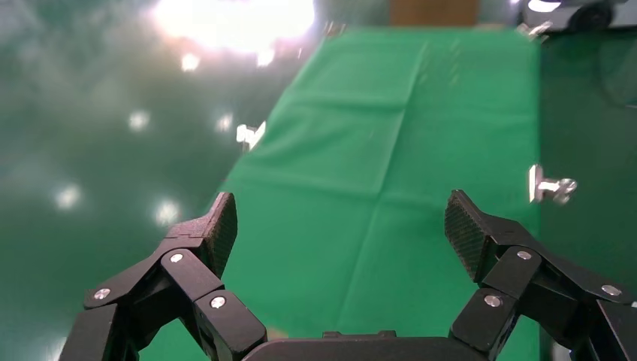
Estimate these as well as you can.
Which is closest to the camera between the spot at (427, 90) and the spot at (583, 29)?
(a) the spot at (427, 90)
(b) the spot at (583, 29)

a

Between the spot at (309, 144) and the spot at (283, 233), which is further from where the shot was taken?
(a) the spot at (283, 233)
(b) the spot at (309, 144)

b

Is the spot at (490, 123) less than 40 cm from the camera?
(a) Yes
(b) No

b

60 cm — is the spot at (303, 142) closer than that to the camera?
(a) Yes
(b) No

b

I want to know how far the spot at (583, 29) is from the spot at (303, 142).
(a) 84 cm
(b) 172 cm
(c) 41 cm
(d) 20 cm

b

